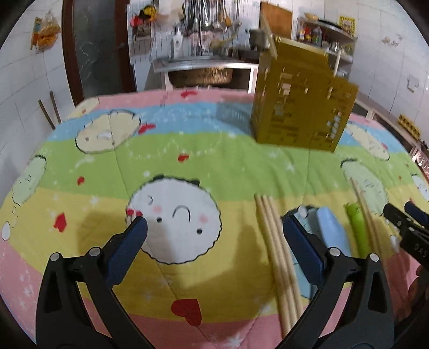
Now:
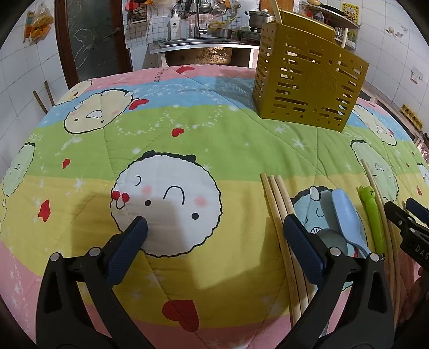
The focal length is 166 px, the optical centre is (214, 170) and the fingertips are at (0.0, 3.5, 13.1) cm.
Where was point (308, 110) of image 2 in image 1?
[300, 135]
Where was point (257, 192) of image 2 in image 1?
[251, 211]
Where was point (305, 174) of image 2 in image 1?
[294, 195]
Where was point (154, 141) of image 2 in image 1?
[163, 166]
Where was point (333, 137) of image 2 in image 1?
[324, 159]
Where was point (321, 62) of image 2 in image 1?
[312, 89]
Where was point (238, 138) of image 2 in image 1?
[236, 164]
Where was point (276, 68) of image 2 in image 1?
[270, 99]
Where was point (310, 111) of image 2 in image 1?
[302, 136]
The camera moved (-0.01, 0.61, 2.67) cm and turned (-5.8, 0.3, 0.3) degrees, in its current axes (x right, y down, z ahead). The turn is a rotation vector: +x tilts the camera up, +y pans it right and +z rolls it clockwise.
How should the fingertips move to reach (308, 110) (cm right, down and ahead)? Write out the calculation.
Match in image 1: (300, 135)
Lens distortion: too large to triangulate
Estimated depth: about 19.2 cm
Right of the camera: about 13.0 cm
Down from the camera: about -8.4 cm
From the fingertips = (right, down, depth) - fingertips = (13.0, -8.4, 19.2) - (0.0, 3.5, 13.1) = (13.0, -11.9, 6.1) cm
If I closed now, would that point be between the fingertips? no
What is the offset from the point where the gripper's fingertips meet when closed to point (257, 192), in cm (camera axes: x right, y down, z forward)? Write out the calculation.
Match in image 1: (251, 211)
Lens distortion: small
With the camera's turn undone = (251, 211) rotated by (5.8, -0.3, -0.3) degrees = (250, 193)
Disparity in x = 250 - 257 = -7 px, too small to triangulate
Estimated depth: about 13.3 cm
Right of the camera: about 3.6 cm
Down from the camera: about 1.8 cm
From the fingertips = (right, down, depth) - fingertips = (3.6, 1.8, 13.3) - (0.0, 3.5, 13.1) = (3.6, -1.7, 0.2) cm
If I closed now, would that point be between the fingertips? maybe
